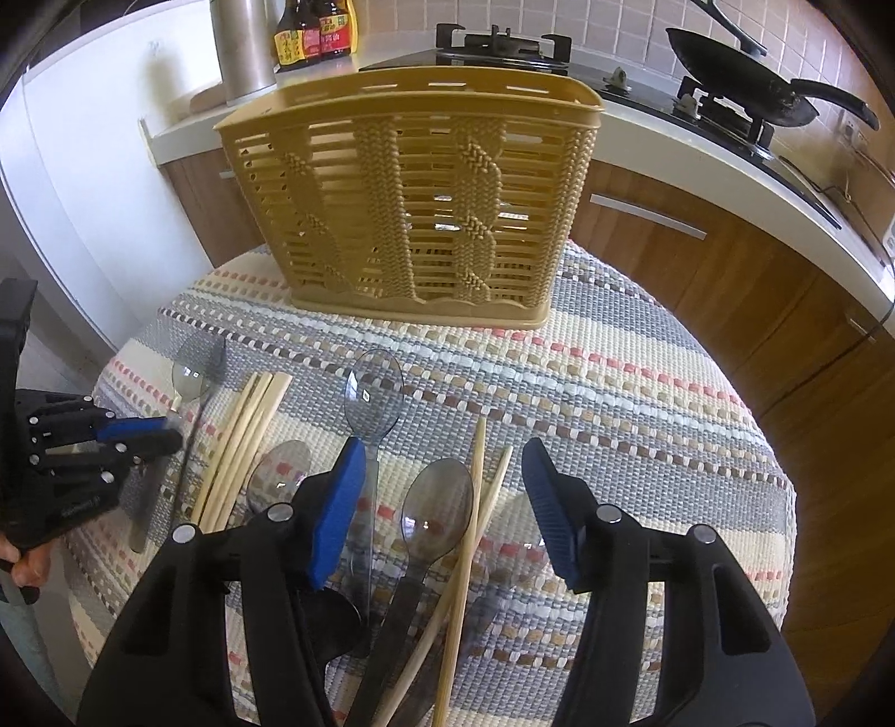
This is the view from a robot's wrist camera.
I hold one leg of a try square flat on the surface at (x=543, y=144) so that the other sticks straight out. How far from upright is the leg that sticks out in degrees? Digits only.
84
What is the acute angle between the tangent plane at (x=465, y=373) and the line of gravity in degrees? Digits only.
90
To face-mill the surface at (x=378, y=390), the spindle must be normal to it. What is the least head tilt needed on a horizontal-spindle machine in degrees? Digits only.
89
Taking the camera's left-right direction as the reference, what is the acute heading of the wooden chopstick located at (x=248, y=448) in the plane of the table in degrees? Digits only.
73
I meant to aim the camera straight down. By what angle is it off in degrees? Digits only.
31
